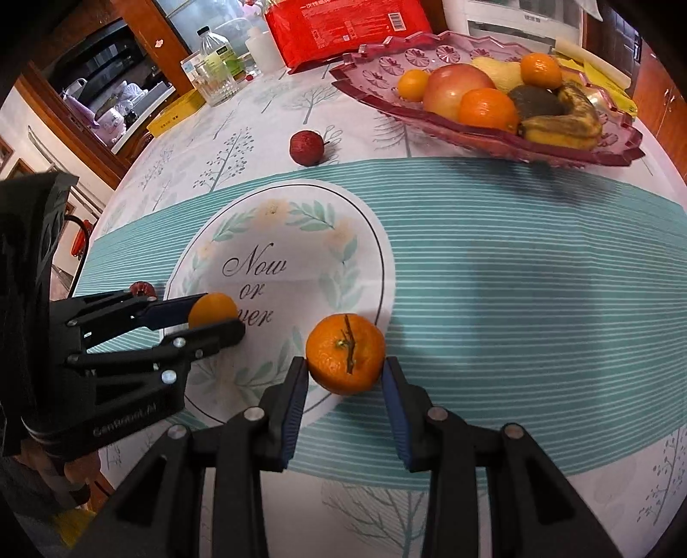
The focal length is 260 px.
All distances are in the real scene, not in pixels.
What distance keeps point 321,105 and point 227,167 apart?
139 millimetres

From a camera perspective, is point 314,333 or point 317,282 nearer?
point 314,333

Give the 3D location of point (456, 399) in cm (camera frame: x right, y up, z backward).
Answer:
(5.8, -5.4, -11.9)

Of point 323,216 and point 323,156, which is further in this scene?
point 323,156

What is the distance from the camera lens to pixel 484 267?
0.462 ft

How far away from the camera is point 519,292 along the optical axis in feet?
0.424

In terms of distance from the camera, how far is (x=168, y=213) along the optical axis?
0.864ft

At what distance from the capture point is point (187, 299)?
0.157 m

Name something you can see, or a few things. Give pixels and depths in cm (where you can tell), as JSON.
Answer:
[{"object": "glass fruit tray", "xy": [610, 157]}, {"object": "tangerine", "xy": [346, 359], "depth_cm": 10.9}]

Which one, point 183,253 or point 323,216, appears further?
point 183,253

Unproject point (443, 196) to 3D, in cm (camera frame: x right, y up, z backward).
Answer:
(7.0, 7.0, -16.7)

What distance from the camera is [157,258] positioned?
0.235 metres

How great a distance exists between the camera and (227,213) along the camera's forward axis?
22.2 centimetres

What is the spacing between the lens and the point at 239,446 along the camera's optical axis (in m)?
0.062

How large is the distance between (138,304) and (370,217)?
0.172 meters

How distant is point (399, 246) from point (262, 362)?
11.3 cm

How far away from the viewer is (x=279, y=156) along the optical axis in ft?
0.772

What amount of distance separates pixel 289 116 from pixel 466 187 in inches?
9.51
